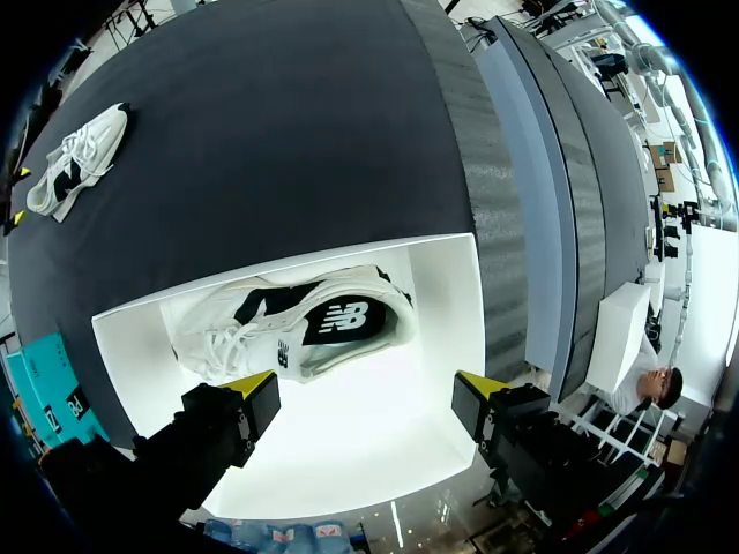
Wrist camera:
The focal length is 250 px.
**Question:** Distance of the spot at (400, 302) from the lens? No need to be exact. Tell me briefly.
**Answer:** It's about 23 cm away.

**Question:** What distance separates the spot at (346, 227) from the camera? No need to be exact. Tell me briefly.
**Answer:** Its depth is about 30 cm.

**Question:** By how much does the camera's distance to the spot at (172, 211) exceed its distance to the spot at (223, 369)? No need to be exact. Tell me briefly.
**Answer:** Close to 4 cm.

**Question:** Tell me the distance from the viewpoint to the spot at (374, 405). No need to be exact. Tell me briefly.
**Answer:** 34 cm from the camera.

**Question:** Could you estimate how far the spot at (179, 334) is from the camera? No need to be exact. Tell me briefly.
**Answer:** Roughly 22 cm.

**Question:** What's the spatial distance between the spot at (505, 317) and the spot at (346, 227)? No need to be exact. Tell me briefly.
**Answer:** Roughly 32 cm.

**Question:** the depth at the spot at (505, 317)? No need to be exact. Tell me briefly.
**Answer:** Estimated at 39 cm.

